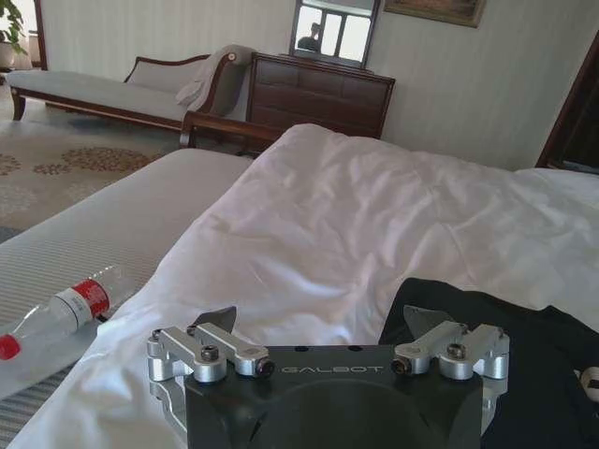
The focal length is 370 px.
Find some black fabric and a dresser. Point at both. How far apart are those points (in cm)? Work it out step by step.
Black fabric: at (546, 411), depth ≈ 31.6 cm
Dresser: at (294, 91), depth ≈ 294.4 cm
Offset across the image ≈ 129.3 cm
Depth offset = 294.4 - 31.6 = 262.8 cm
Straight-line distance = √(offset across the image² + depth offset²) = √(129.3² + 262.8²) = 292.9 cm
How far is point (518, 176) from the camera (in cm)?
146.8
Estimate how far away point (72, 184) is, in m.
2.142
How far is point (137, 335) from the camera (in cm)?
33.3
